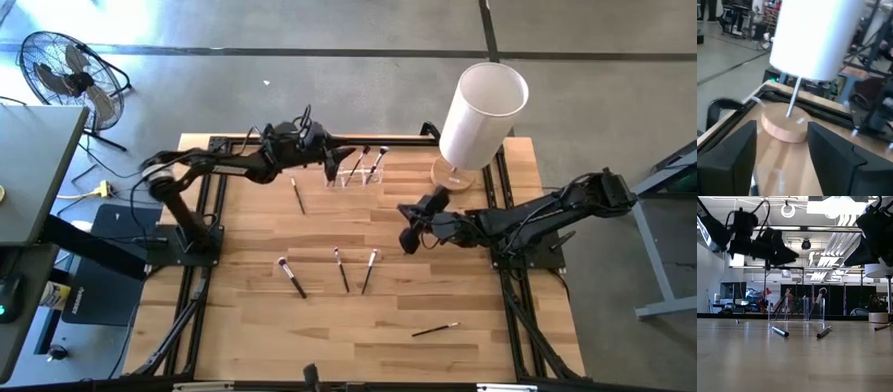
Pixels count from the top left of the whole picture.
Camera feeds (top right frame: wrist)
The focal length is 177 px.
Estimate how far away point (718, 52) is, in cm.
407.5
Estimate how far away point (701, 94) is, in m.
2.231
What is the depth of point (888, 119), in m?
0.493
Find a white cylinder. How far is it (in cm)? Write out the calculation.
Position in the image: (815, 35)
Opposite edges: (777, 26), (850, 43)
Apparent span = √((850 - 777)² + (43 - 26)²) = 75 px
Real span ≈ 15.1 cm
Distance from the camera = focal length · real span / apparent span = 177 · 15.1 / 75 = 35.6 cm
